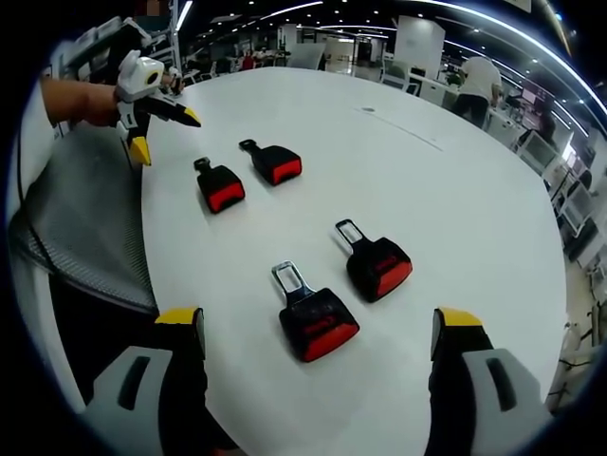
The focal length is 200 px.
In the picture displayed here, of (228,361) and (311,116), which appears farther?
(311,116)

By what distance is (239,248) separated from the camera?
0.21m

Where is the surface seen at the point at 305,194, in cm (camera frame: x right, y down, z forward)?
(-0.3, -4.5, 26.8)

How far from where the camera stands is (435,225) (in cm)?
24.0

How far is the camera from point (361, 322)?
0.16 m

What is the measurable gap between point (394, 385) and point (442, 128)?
76.4cm

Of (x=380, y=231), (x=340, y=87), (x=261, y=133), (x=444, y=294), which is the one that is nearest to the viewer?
(x=444, y=294)

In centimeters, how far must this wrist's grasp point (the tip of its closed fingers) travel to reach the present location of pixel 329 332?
2.3

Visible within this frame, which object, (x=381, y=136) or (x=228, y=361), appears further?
(x=381, y=136)

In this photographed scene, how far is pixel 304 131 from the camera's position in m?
0.41

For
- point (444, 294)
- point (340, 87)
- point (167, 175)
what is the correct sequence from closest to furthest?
point (444, 294) → point (167, 175) → point (340, 87)

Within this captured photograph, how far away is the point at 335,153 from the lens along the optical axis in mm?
348

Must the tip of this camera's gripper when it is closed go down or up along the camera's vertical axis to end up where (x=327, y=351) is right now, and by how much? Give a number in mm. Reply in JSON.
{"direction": "down", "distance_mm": 34}

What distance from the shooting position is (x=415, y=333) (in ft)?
0.49

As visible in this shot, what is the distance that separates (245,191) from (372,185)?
186mm

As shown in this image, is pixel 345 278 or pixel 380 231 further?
pixel 380 231

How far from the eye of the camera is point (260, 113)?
48.7 centimetres

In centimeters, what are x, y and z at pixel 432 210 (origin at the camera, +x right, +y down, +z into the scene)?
(18.7, -2.6, 26.0)

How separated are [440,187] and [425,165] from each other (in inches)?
2.88

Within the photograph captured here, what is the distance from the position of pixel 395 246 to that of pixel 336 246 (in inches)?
2.49

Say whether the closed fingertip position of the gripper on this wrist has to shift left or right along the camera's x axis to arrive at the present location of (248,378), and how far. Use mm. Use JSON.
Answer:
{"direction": "left", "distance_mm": 52}

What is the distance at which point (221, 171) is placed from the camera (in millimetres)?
249

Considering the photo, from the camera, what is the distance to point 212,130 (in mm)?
430

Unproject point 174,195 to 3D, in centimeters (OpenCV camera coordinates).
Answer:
(-21.1, -5.2, 26.5)

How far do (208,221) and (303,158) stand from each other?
0.629 feet

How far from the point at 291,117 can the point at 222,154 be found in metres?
0.23

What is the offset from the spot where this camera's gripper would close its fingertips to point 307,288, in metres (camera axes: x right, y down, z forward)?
(-0.005, -0.007, 0.052)
